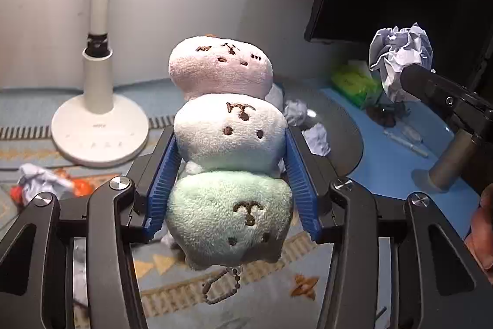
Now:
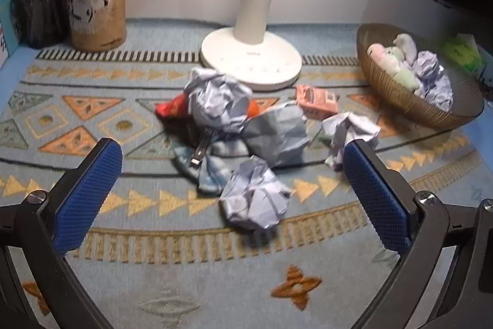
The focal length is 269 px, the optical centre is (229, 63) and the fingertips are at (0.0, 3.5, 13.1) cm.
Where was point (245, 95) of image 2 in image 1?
[67, 188]
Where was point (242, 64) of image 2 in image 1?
[86, 140]
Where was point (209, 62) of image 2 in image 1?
[56, 140]
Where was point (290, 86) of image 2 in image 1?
[134, 158]
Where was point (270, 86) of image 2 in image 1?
[110, 162]
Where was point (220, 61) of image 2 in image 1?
[66, 138]
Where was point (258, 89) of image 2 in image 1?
[100, 166]
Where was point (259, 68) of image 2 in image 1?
[102, 143]
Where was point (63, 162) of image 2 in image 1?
out of view
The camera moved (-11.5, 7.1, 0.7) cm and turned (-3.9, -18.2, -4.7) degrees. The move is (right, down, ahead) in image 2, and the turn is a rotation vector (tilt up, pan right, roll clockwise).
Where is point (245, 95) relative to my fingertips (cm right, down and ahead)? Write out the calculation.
In image 1: (67, 188)
Lens distortion: too large to triangulate
Estimated depth ~ 26.0 cm
Right of the camera = (x - centre x) * depth / focal length = (245 - 229) * 26.0 / 269 = 1.5 cm
Down from the camera = (y - centre y) * depth / focal length = (95 - 63) * 26.0 / 269 = 3.1 cm
From the fingertips = (right, down, depth) - fingertips = (1.5, 3.1, 26.0) - (0.0, 3.5, 13.1) = (1.5, -0.4, 12.9) cm
Between the fingers? no
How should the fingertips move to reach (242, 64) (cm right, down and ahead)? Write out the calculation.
In image 1: (86, 140)
Lens distortion: too large to triangulate
Estimated depth ~ 37.8 cm
Right of the camera = (x - centre x) * depth / focal length = (242 - 229) * 37.8 / 269 = 1.8 cm
Down from the camera = (y - centre y) * depth / focal length = (64 - 63) * 37.8 / 269 = 0.1 cm
From the fingertips = (right, down, depth) - fingertips = (1.8, 0.1, 37.8) - (0.0, 3.5, 13.1) = (1.8, -3.4, 24.7) cm
Between the fingers? no
